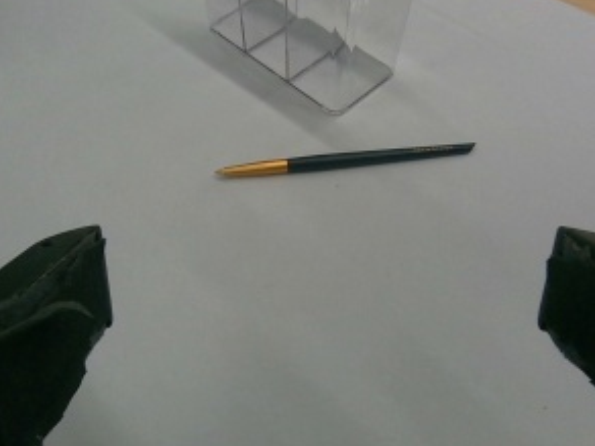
Guess how far the point at 212,316 is from the lens. [millimetres] Answer in JSON.
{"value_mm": 209}
If you measured from the camera, would the point at 68,284 or the point at 296,194 be closer? Answer in JSON.
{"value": "point at 68,284"}
Tell me the distance between the point at 294,202 and the point at 398,149. [millimetres] Answer in JSON.
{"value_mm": 67}
